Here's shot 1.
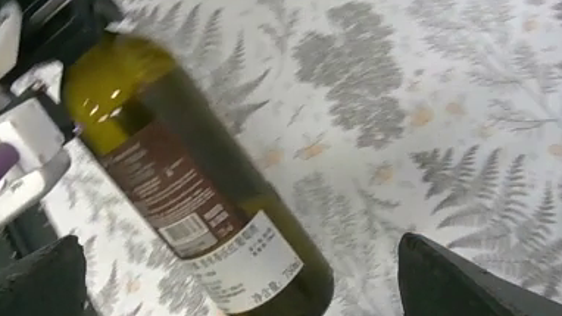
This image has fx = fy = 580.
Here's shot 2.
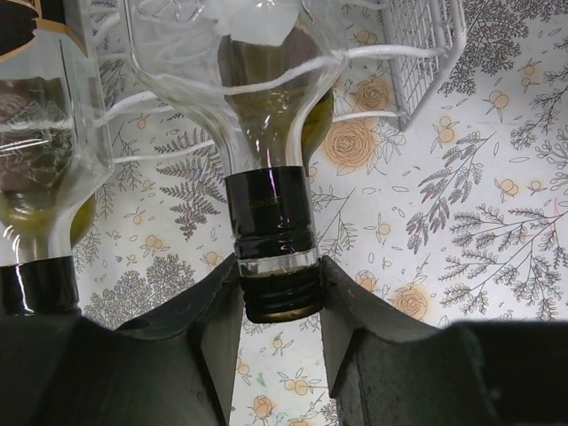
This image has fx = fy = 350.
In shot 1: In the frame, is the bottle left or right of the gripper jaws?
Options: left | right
left
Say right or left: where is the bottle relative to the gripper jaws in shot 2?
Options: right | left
left
